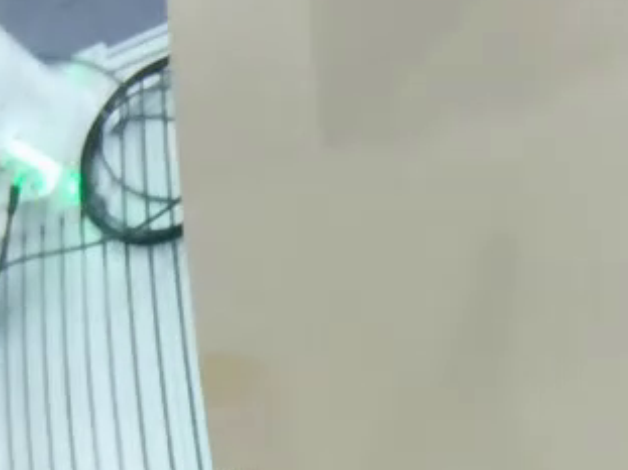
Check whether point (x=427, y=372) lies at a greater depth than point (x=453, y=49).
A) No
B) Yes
A

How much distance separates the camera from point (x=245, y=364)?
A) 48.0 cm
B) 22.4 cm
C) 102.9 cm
A

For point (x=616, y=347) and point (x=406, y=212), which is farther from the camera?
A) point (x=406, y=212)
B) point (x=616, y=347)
A

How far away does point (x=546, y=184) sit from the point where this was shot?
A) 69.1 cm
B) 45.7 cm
B

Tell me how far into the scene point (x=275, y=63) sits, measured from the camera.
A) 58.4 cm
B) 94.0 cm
A

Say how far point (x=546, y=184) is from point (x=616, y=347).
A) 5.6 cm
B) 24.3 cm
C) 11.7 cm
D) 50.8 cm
C

